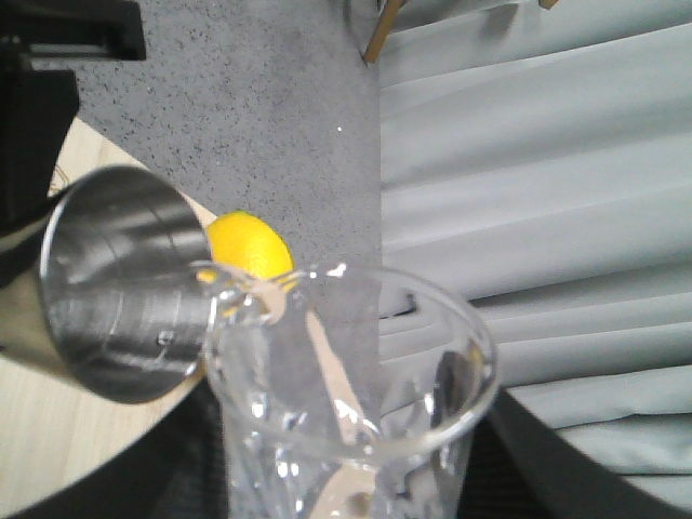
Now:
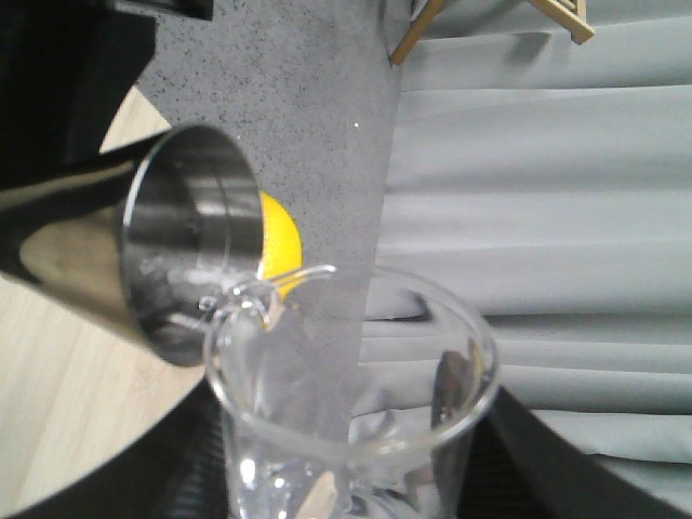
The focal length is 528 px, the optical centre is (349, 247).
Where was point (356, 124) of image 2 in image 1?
[339, 128]
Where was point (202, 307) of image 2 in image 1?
[161, 342]
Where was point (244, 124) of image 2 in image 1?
[222, 149]
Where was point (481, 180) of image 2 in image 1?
[474, 160]
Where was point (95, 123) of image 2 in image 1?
[31, 179]
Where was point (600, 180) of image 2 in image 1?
[593, 138]
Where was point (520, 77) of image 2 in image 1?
[496, 51]
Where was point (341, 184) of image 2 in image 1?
[333, 190]
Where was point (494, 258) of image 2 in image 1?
[500, 236]
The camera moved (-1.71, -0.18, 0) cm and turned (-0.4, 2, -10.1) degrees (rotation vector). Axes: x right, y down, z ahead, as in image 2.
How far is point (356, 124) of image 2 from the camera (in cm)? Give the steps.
In image 1: (339, 128)
Lens distortion: small
With the camera's turn undone = (339, 128) rotated by (0.4, -2, 10.1) degrees = (342, 123)
Shift in x = 342 - 356 = -14 px
Pixels from centre = 342 - 349 = -7 px
Depth = (focal length · move right - pixels from centre · move ahead) / shift = (528 · (-1.71) - (-7) · 0) / (-14) = (-902.88 - 0) / (-14) = -902.88 / (-14) = 64.5 cm
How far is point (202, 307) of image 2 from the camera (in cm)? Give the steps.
In image 1: (161, 342)
Lens distortion: small
With the camera's turn undone = (161, 342) rotated by (0.4, -2, 10.1) degrees = (127, 303)
Shift in x = 127 - 202 = -75 px
Pixels from centre = 127 - 349 = -222 px
Depth = (focal length · move right - pixels from centre · move ahead) / shift = (528 · (-1.71) - (-222) · 0) / (-75) = (-902.88 - 0) / (-75) = -902.88 / (-75) = 12.0 cm
